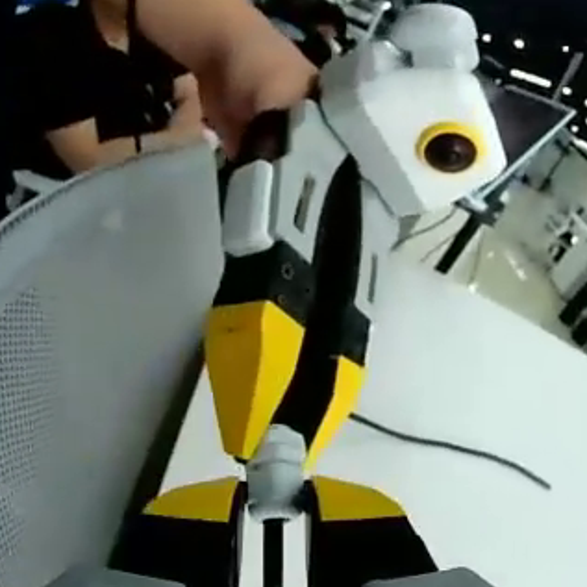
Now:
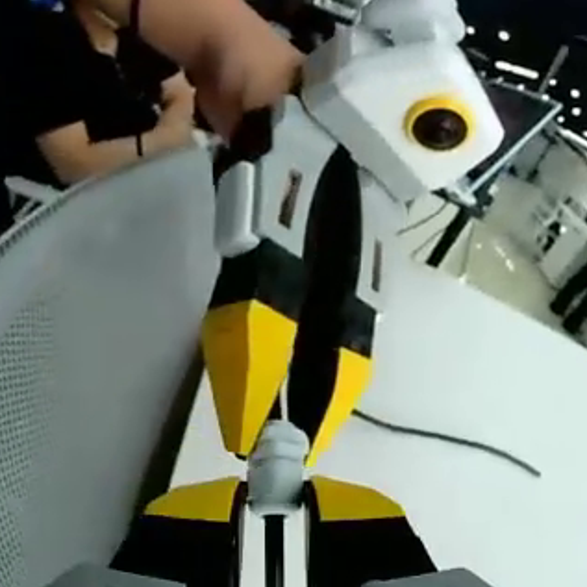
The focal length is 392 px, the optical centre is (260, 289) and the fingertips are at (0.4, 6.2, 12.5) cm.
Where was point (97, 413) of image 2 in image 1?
[90, 409]
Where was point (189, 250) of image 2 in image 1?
[190, 248]
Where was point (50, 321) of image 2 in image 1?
[45, 312]
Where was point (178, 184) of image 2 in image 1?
[178, 181]
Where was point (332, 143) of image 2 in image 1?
[343, 152]
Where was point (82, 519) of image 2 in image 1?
[73, 516]
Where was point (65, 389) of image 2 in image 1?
[58, 383]
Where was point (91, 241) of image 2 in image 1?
[89, 234]
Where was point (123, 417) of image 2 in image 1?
[117, 414]
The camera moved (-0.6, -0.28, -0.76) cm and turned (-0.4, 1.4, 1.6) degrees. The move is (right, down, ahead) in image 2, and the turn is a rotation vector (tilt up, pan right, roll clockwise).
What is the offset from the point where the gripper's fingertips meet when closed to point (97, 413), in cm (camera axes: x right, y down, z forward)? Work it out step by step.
Same point in image 1: (90, 409)
Lens distortion: significant, but it mostly cancels in the depth
With the camera's turn undone = (90, 409) rotated by (0.4, -1.4, -1.6) degrees = (82, 412)
Shift in x = 82 − 97 = -15 px
Pixels from centre = 82 − 260 = -178 px
Depth = (focal length × move right − pixels from centre × move ahead) ÷ shift = (392 × (-0.6) − (-178) × (-0.76)) ÷ (-15) = (-235.2 − 135.28) ÷ (-15) = -370.48 ÷ (-15) = 24.7 cm
Right of the camera ≈ -11.4 cm
Down from the camera ≈ 8.7 cm
From the fingertips = (right, down, depth) − fingertips = (-11.4, 8.7, 24.7) − (0.4, 6.2, 12.5) = (-11.8, 2.5, 12.2) cm
If I closed now, would that point be between the fingertips? no
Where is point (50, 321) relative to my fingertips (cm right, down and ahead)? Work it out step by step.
Same point in image 1: (45, 312)
Lens distortion: too large to triangulate
Depth ≈ 20.6 cm
Right of the camera ≈ -12.2 cm
Down from the camera ≈ 1.9 cm
From the fingertips = (right, down, depth) − fingertips = (-12.2, 1.9, 20.6) − (0.4, 6.2, 12.5) = (-12.6, -4.3, 8.1) cm
If I closed now, would that point be between the fingertips? no
